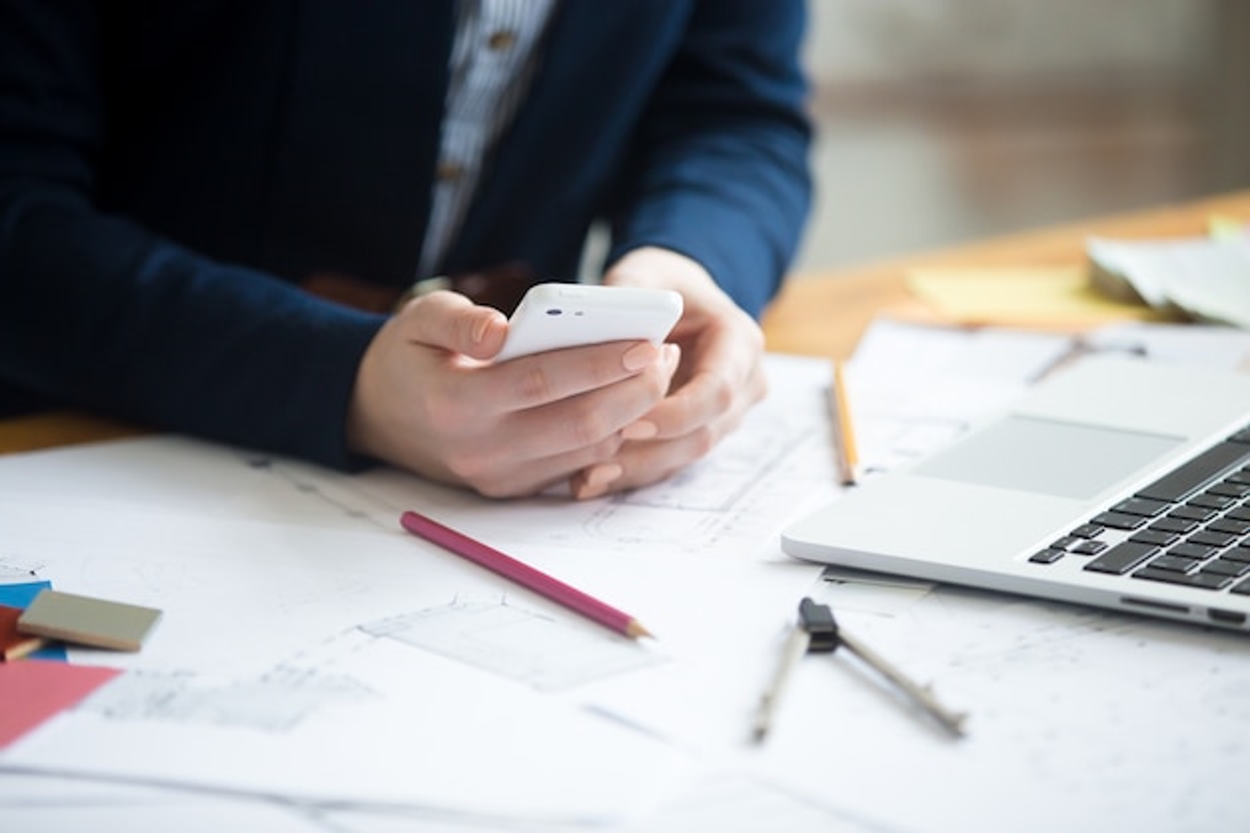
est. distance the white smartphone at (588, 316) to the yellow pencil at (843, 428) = 7in
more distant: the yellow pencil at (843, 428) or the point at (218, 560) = the yellow pencil at (843, 428)
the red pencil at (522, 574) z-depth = 31in
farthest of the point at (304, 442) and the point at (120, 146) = the point at (120, 146)
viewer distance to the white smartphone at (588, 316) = 32in
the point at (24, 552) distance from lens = 32in
